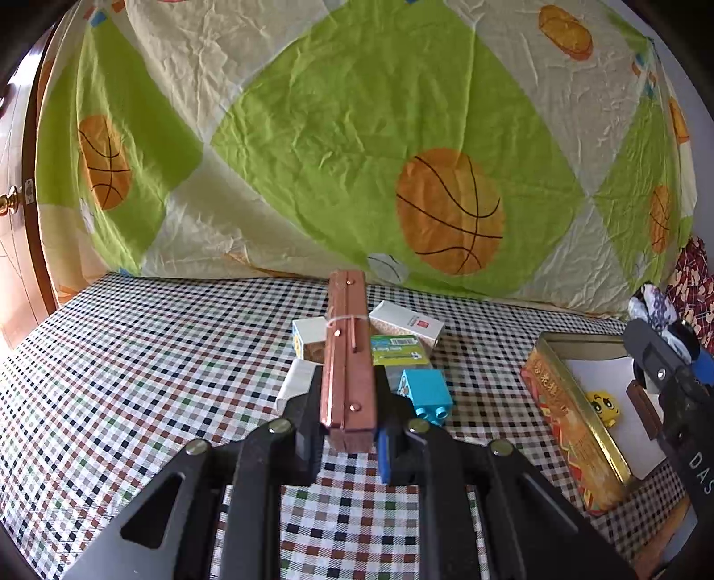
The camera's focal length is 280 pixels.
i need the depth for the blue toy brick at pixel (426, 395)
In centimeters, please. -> 18.6 centimeters
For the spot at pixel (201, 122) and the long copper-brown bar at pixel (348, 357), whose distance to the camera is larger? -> the spot at pixel (201, 122)
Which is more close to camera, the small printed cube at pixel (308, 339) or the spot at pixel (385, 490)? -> the spot at pixel (385, 490)
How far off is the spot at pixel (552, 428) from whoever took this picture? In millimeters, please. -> 182 millimeters
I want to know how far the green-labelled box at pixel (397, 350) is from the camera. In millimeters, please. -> 237 millimeters
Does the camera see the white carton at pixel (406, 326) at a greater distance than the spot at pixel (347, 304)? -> yes
